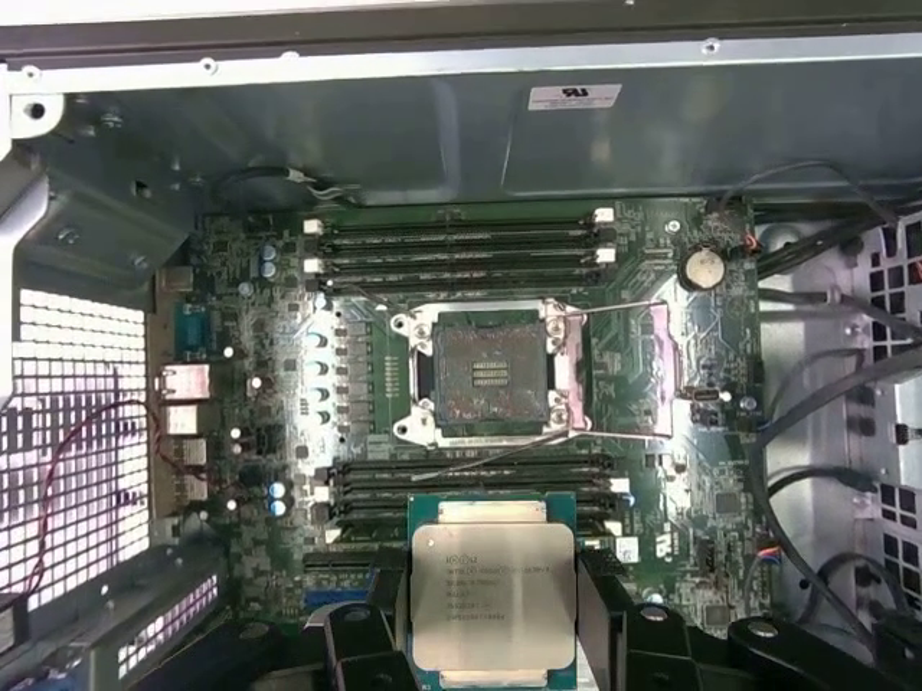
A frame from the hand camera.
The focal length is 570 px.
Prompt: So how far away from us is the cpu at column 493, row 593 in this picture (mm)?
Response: It's 144 millimeters away.

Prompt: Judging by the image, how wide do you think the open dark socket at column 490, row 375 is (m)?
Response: Around 0.090 meters, I'd say.

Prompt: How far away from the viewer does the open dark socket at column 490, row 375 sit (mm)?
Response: Looks like 300 millimeters.

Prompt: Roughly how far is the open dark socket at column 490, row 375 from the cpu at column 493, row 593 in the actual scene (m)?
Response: I get 0.164 meters.

